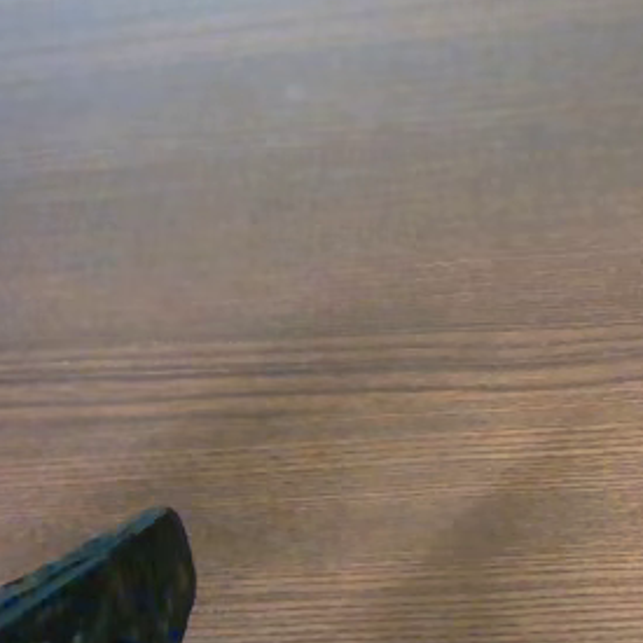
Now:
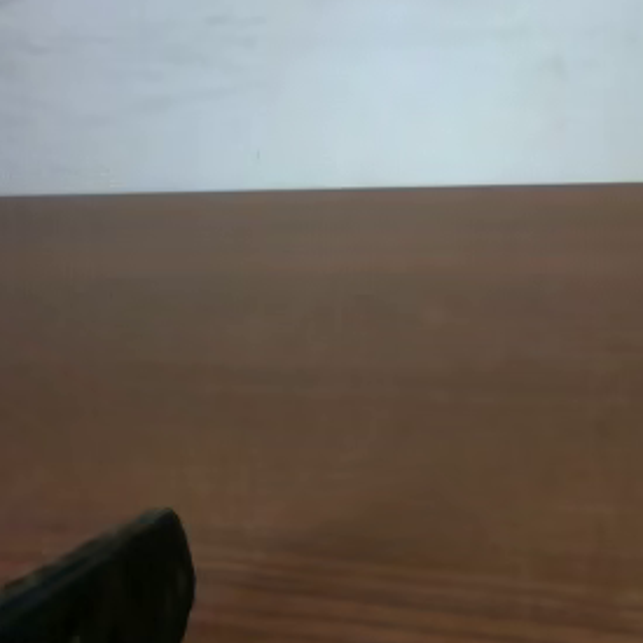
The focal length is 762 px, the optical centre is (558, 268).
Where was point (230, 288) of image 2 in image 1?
[65, 92]
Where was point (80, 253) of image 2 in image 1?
out of view
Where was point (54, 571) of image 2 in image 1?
on the gripper
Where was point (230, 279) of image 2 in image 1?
[63, 82]
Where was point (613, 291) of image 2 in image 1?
[484, 50]
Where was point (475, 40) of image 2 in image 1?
out of view
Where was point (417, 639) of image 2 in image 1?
[304, 401]
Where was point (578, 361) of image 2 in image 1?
[450, 124]
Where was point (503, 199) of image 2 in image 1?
out of view
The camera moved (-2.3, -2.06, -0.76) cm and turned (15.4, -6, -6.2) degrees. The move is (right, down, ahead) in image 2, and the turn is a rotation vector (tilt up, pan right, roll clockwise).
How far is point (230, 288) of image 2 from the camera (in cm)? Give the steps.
In image 1: (65, 92)
Lens distortion: too large to triangulate
Depth ≈ 52.0 cm
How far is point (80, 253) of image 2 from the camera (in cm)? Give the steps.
In image 1: out of view, so can't triangulate
Depth ≈ 58.5 cm
